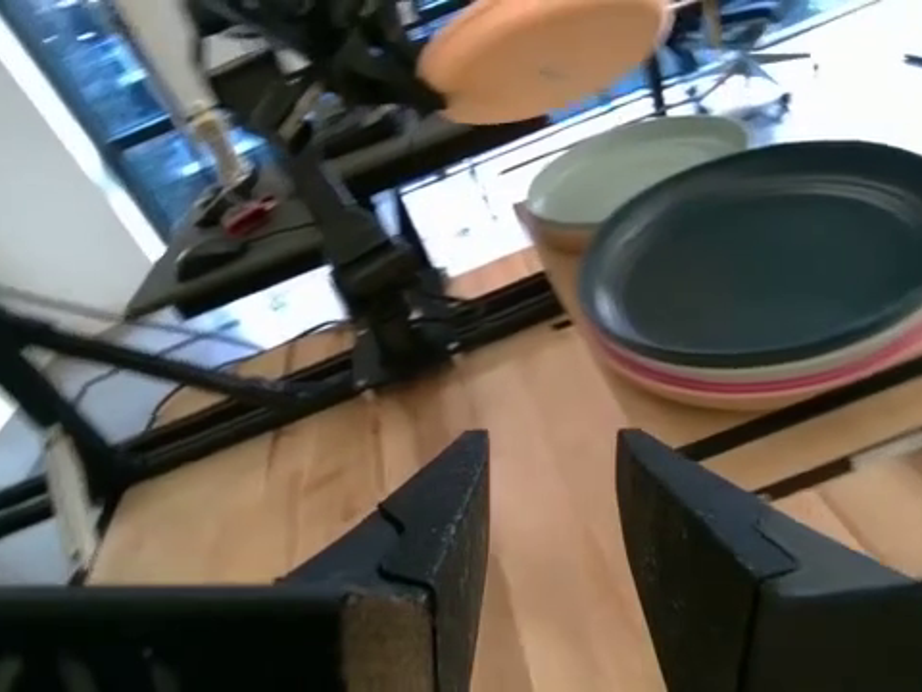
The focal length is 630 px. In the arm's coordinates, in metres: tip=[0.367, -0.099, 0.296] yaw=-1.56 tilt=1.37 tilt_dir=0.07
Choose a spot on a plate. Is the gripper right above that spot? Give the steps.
Plate: at (792, 243)
Where the gripper would land: below the image
Offset right in the image ≈ 0.129 m
Offset up in the image ≈ 0.248 m
Image right, in the arm's axes = (cos(yaw), sin(yaw)) = (cos(-1.56), sin(-1.56)) = (0.011, -1.000)
Image up, in the arm's axes = (-sin(yaw), cos(yaw)) = (1.000, 0.011)
Move = offset right · image right + offset up · image up = 0.129 · (0.011, -1.000) + 0.248 · (1.000, 0.011) = (0.249, -0.126) m
New position = tip + move = (0.367, -0.099) + (0.249, -0.126) = (0.616, -0.225) m
Length of the move = √(0.249² + (-0.126)²) = 0.279 m
Lined up (within 0.02 m)? 0.279 ≥ 0.02, so no
